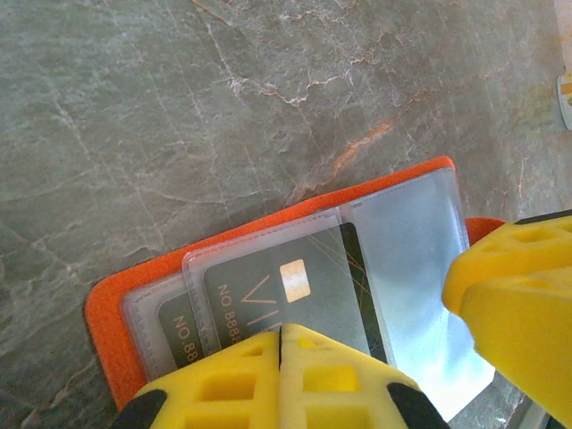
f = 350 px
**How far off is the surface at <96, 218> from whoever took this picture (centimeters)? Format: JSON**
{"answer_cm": 8.0}

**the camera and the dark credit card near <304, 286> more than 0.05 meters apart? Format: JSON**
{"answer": true}

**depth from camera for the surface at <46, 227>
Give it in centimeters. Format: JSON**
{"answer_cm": 7.4}

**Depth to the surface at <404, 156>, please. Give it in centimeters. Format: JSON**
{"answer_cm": 17.5}

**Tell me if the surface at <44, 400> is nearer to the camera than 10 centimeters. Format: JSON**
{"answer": true}

